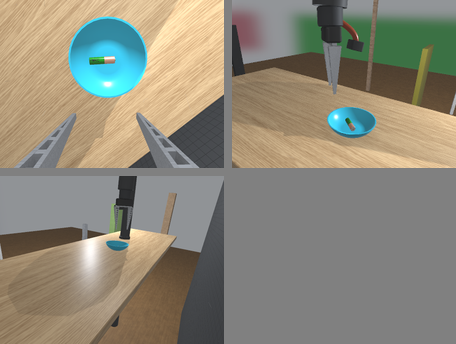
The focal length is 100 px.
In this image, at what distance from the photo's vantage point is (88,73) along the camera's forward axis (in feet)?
0.699

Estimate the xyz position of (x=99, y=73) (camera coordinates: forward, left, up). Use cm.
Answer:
(22.2, 2.7, 2.1)

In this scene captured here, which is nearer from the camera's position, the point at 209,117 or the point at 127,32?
the point at 127,32

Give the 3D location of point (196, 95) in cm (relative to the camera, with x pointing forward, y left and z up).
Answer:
(25.7, -20.1, -2.7)

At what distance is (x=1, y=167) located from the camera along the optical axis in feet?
0.829

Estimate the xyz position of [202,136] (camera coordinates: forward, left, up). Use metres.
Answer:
(0.458, -0.388, -0.224)

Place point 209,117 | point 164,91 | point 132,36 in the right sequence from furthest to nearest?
point 209,117 → point 164,91 → point 132,36

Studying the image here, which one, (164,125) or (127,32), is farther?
(164,125)

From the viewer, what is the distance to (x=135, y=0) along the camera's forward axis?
203mm

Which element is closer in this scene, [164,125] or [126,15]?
[126,15]

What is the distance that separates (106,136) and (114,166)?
0.097 metres

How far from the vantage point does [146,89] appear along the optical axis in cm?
24.3

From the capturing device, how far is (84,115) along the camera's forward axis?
0.243 meters

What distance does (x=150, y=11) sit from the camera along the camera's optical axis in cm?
20.9

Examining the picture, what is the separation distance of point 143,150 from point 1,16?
42.1 centimetres

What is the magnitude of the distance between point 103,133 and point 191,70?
0.823ft

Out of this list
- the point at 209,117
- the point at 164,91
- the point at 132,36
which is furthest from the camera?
the point at 209,117

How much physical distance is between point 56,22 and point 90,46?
0.077m

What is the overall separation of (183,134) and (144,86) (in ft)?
1.496

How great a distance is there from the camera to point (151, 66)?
0.233 m

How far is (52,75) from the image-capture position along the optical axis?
0.218 m

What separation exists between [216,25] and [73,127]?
1.261 feet

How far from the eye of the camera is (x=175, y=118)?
26.6 cm
